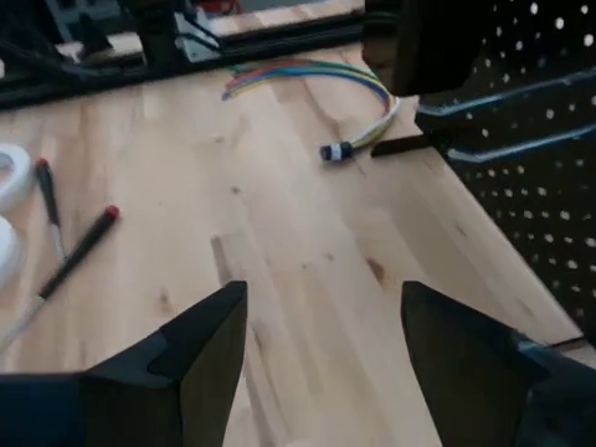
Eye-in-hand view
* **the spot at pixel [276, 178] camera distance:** 45cm
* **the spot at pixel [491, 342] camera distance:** 7cm
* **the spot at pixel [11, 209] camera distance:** 42cm
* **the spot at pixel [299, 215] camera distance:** 41cm
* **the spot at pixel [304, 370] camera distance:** 30cm
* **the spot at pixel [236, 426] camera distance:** 28cm
